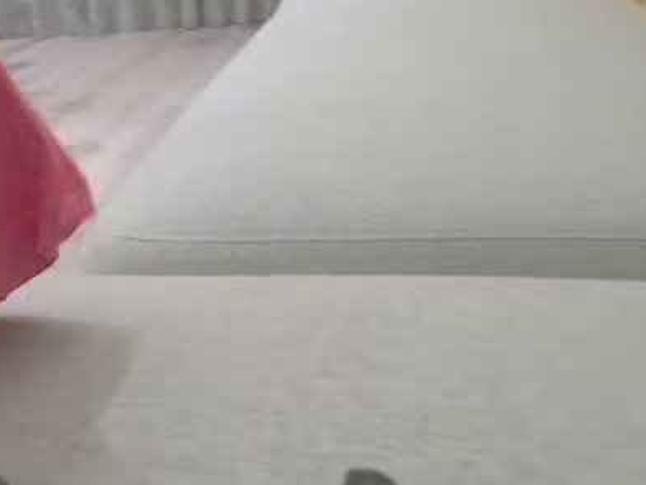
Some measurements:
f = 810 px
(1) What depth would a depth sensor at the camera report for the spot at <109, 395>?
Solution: approximately 27.4 centimeters
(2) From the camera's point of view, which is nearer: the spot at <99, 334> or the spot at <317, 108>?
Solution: the spot at <99, 334>
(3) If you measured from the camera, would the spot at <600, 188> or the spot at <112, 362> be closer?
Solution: the spot at <112, 362>
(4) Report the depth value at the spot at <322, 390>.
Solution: approximately 28.0 centimeters
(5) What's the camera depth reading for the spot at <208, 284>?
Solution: approximately 38.0 centimeters
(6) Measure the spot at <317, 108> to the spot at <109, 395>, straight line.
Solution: approximately 48.1 centimeters
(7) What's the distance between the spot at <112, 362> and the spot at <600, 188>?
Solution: approximately 37.5 centimeters
